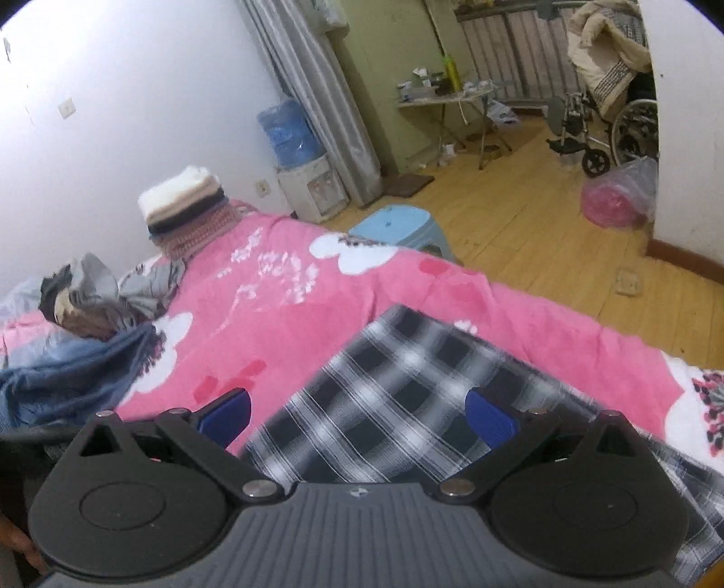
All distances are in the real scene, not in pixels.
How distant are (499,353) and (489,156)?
6.501 ft

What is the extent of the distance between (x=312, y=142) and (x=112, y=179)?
1.12 meters

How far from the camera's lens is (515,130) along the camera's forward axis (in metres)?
2.13

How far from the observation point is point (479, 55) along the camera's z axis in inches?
87.17

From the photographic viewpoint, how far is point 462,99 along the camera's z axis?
4.622 feet

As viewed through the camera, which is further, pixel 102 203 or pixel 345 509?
pixel 102 203

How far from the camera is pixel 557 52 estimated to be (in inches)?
66.89

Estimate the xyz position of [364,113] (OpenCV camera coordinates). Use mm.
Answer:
(28, -1183, 1795)

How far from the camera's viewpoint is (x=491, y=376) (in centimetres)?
26.3

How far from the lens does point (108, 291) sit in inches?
25.01

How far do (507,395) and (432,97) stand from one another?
185.6cm

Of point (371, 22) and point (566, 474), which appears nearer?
point (566, 474)

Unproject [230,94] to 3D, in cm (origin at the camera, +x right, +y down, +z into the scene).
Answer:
(-71.7, -119.1, 148.7)

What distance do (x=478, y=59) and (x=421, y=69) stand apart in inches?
42.60

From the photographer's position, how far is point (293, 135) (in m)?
1.64

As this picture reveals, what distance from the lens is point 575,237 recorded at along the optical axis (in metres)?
1.08

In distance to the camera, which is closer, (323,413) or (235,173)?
(323,413)

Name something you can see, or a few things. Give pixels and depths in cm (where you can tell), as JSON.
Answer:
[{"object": "blue stool", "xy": [398, 226], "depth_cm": 102.1}, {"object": "pink floral blanket", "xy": [272, 317], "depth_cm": 47.9}, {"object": "folded black-and-white plaid garment", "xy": [407, 398], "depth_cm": 28.8}, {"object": "blue garment", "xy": [68, 371]}, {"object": "wheelchair", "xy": [638, 130]}]
